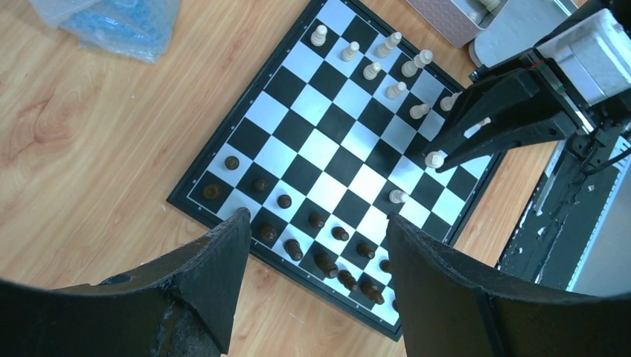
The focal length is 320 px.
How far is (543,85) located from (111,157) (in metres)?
0.409

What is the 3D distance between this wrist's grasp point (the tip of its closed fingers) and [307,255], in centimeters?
22.8

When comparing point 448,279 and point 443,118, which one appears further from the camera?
point 443,118

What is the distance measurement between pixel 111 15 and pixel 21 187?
19.7cm

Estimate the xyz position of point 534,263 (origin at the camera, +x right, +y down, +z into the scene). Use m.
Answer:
(0.308, 0.118, 0.460)

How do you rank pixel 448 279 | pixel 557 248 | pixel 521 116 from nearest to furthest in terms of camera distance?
pixel 448 279 < pixel 521 116 < pixel 557 248

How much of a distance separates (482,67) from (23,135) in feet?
1.530

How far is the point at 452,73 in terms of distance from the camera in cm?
43.3

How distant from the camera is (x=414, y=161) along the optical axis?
0.397 meters

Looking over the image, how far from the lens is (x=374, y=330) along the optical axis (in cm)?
40.7

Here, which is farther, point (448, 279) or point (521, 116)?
point (521, 116)

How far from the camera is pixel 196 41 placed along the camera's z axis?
1.188 ft

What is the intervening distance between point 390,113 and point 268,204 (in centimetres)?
18.1

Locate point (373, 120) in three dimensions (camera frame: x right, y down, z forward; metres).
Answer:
(0.062, -0.074, 0.385)

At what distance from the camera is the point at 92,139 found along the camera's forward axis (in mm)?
339

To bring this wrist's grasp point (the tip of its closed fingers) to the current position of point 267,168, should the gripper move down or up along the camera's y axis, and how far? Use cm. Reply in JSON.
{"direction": "up", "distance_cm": 3.2}

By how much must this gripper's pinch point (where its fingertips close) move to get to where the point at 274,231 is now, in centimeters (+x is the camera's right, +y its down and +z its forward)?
(-4.6, 3.3, 17.7)

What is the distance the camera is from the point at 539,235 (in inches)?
18.22

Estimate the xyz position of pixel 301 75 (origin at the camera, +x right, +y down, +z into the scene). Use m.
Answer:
(-0.022, -0.121, 0.367)

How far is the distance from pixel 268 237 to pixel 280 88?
0.545 feet

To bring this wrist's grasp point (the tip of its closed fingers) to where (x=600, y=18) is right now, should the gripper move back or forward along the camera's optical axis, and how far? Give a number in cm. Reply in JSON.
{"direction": "forward", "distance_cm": 4.4}

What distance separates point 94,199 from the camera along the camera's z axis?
33.9 centimetres

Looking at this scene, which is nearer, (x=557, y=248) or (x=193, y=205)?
(x=193, y=205)

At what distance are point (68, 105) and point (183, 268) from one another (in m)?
0.356

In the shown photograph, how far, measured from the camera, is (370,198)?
384 mm

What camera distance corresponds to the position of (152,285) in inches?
2.63

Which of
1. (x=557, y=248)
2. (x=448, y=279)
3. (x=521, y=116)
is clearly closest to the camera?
(x=448, y=279)
